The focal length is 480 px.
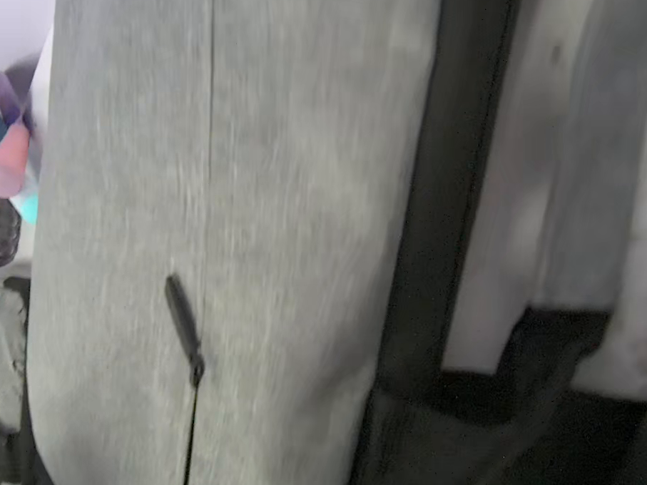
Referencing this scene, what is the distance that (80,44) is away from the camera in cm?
22.5

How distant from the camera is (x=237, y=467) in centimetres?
13.5

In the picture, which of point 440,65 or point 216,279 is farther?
point 216,279

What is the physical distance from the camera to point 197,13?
5.67 inches

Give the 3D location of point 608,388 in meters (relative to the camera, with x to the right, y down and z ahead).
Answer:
(0.059, 0.029, 0.099)

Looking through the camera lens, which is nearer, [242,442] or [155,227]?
[242,442]

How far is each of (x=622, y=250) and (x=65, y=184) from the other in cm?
22.4

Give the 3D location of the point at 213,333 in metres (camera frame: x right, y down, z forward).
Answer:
(-0.033, 0.026, 0.141)

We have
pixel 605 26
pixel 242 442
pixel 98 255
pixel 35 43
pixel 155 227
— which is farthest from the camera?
pixel 35 43

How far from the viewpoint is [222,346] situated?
0.451 ft

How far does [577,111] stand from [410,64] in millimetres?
34

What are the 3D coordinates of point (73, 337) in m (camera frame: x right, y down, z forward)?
(-0.117, 0.042, 0.216)

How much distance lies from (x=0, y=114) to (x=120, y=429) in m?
0.423

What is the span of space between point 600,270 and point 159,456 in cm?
14.9

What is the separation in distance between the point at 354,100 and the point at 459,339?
0.186 feet

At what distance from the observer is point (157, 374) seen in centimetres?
16.5

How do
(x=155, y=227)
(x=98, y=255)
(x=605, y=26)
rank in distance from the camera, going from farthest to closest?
(x=98, y=255) > (x=155, y=227) > (x=605, y=26)

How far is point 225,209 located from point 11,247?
47.7cm

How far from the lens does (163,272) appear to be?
6.34 inches

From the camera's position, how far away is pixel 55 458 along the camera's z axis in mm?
233

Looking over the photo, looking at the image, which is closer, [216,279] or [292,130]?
[292,130]

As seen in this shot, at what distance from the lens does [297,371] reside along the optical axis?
119mm

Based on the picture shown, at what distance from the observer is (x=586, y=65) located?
9.8cm
